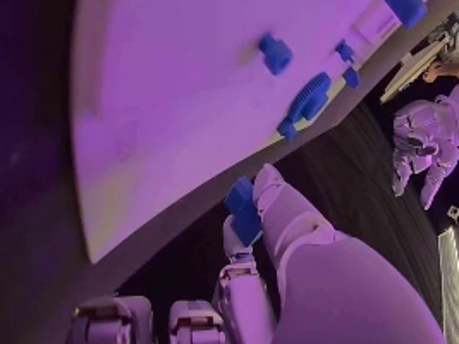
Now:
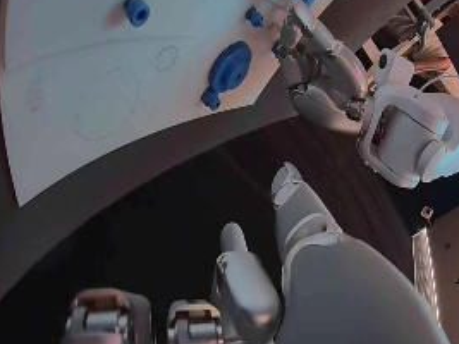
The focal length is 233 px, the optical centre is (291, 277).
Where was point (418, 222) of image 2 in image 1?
[444, 222]
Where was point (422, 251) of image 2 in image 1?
[450, 254]
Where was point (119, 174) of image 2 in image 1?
[187, 208]
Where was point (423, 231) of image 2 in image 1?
[450, 231]
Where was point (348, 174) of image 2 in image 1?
[378, 176]
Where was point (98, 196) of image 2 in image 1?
[165, 232]
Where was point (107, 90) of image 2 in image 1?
[202, 133]
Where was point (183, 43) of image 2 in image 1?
[281, 80]
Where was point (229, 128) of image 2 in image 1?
[286, 147]
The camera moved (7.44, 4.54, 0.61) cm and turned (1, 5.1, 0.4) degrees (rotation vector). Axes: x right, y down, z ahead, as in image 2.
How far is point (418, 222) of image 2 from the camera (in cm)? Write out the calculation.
Same point in image 1: (444, 222)
Lens distortion: too large to triangulate
Depth by eye ≈ 255.2 cm
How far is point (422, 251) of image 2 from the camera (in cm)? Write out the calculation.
Same point in image 1: (450, 254)
Lens distortion: too large to triangulate
Depth by eye ≈ 235.9 cm
